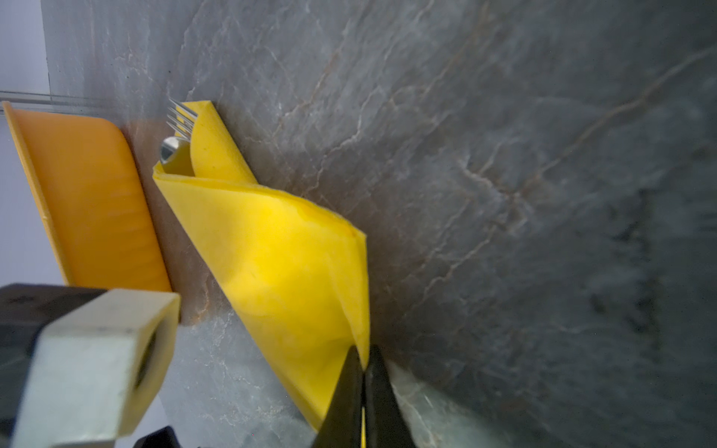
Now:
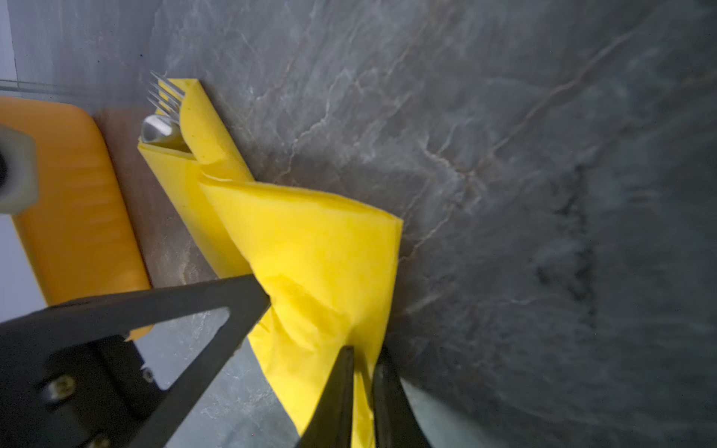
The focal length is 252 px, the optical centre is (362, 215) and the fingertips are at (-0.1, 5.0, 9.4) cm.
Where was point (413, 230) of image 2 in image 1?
[450, 250]
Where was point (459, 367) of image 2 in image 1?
[498, 394]
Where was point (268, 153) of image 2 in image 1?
[296, 167]
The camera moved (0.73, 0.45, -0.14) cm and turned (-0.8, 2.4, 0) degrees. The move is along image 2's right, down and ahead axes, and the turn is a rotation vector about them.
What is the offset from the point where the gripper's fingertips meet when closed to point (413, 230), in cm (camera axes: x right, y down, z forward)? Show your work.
Same point in image 1: (450, 250)
Lens distortion: small
Without the rotation = (450, 250) rotated by (0.8, -2.4, 0) degrees = (438, 246)
Shift in x = 438 - 413 = 25 px
Pixels from centre = 438 - 362 = 76 px
Depth = (focal length * move right - pixels from centre * move ahead) / shift = (252 * 0.73 - 76 * (-0.14)) / 25 = (183.96 - (-10.64)) / 25 = 194.6 / 25 = 7.8 cm
Right of the camera = (x - centre x) * depth / focal length = (413 - 362) * 7.8 / 252 = 1.6 cm
Down from the camera = (y - centre y) * depth / focal length = (230 - 215) * 7.8 / 252 = 0.5 cm
Offset = (right, down, depth) - fingertips = (1.6, 0.5, 7.8) - (-0.1, 5.0, 9.4) = (1.7, -4.5, -1.6) cm
Between the fingers? no
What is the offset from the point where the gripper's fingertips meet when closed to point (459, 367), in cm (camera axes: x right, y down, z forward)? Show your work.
Same point in image 1: (498, 394)
Lens distortion: small
Without the rotation = (498, 394) rotated by (0.8, -2.4, 0) degrees = (483, 385)
Shift in x = 483 - 459 = 24 px
Pixels from centre = 483 - 362 = 121 px
Depth = (focal length * move right - pixels from centre * move ahead) / shift = (252 * 0.73 - 121 * (-0.14)) / 24 = (183.96 - (-16.94)) / 24 = 200.9 / 24 = 8.4 cm
Right of the camera ≈ 3.2 cm
Down from the camera ≈ 4.7 cm
Offset = (right, down, depth) - fingertips = (3.2, 4.7, 8.4) - (-0.1, 5.0, 9.4) = (3.3, -0.3, -1.0) cm
Between the fingers? maybe
